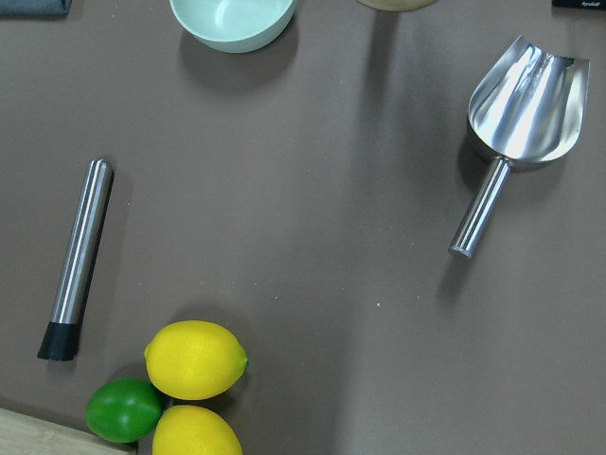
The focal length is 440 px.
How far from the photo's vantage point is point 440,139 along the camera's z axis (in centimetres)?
43.3

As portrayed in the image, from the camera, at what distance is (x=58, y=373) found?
43.8 cm

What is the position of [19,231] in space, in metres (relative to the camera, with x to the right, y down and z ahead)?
(-0.311, 0.006, 0.476)

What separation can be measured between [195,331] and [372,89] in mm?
294

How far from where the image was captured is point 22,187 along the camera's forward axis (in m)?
0.487

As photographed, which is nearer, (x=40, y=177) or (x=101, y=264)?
(x=101, y=264)

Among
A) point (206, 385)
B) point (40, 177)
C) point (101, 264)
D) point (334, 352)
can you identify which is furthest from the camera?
point (40, 177)

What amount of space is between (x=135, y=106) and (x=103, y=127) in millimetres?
43

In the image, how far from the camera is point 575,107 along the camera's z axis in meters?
0.390

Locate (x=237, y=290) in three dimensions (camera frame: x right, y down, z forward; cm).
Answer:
(-6.6, 6.3, 43.0)

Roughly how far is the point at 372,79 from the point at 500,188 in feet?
0.574

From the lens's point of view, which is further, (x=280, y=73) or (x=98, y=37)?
(x=98, y=37)

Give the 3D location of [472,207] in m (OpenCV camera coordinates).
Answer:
(0.141, -0.016, 0.368)

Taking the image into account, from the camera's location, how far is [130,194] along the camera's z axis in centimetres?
46.7

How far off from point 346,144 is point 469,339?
0.219 m

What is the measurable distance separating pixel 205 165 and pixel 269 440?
27.6 cm

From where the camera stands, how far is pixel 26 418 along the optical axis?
1.369 feet

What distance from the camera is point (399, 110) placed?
17.51 inches

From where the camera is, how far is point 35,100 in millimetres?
508

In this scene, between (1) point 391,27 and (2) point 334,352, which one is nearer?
(2) point 334,352

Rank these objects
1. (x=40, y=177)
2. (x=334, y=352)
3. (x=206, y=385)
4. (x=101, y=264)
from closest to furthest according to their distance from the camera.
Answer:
(x=206, y=385) < (x=334, y=352) < (x=101, y=264) < (x=40, y=177)

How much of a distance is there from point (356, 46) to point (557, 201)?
0.252m

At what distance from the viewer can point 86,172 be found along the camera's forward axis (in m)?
0.461
